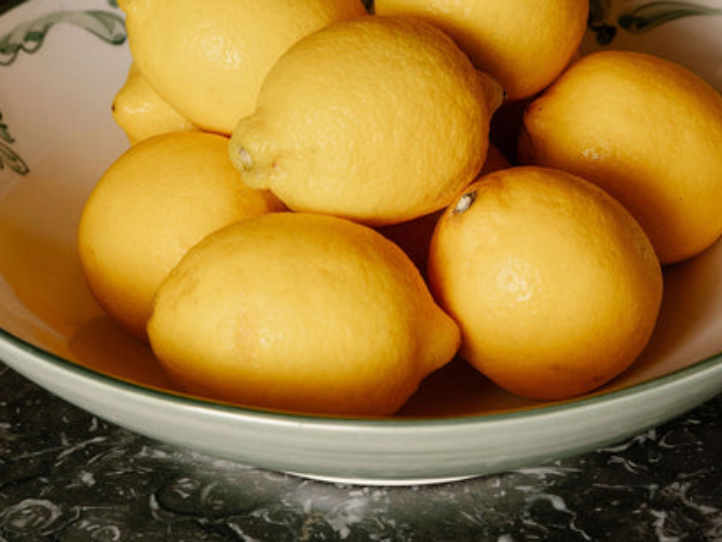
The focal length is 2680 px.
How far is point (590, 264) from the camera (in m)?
0.767
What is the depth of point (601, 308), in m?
0.766
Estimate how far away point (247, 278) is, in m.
0.761
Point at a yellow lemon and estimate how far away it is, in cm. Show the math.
Pixel: (300, 319)
Opposite edges: (155, 308), (458, 333)
Apparent size = sqrt((458 - 155)^2 + (333 - 308)^2) = 304 px
Actual size ≈ 8.6 cm
Distance from the camera = focal length * actual size / apparent size = 2680 * 8.6 / 304 = 75.8 cm
